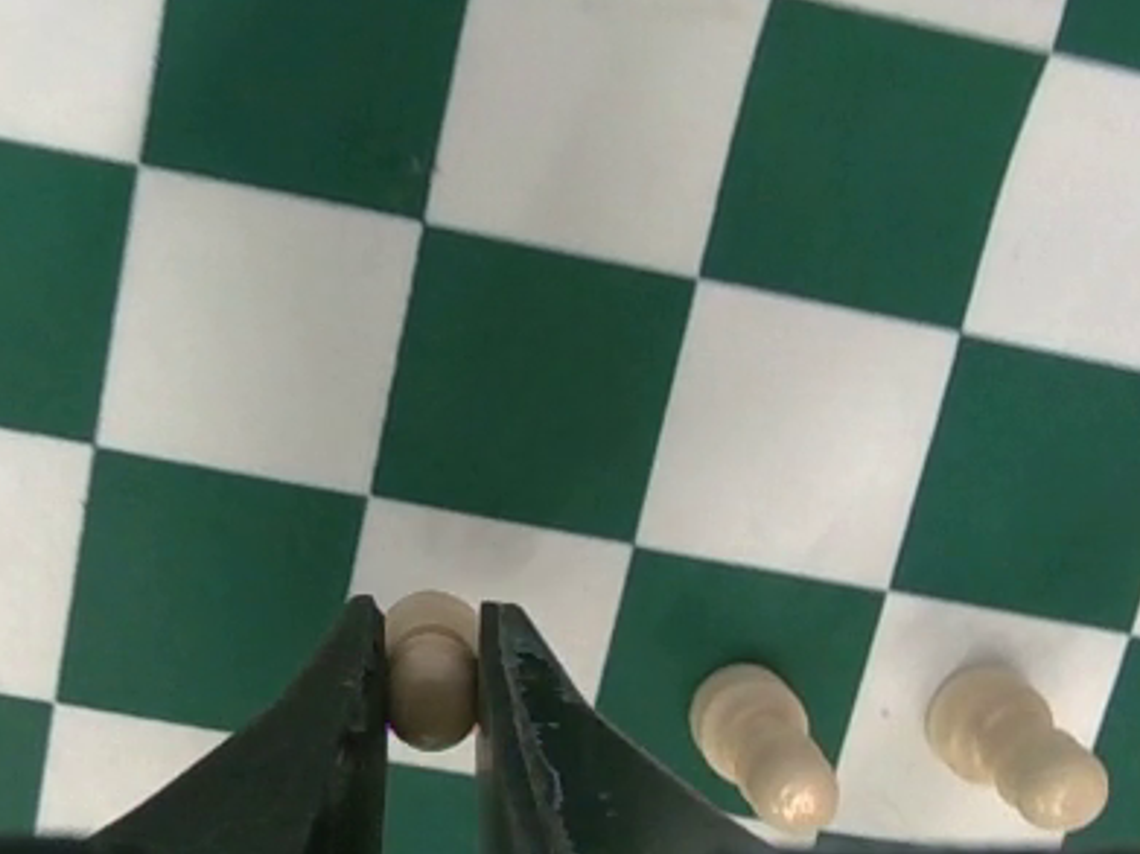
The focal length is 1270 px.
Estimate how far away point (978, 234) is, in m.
0.167
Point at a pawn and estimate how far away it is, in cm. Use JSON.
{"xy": [1001, 741], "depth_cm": 16.7}
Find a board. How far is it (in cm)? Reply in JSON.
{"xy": [838, 222], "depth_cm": 16.6}
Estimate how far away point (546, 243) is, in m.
0.165
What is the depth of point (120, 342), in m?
0.165
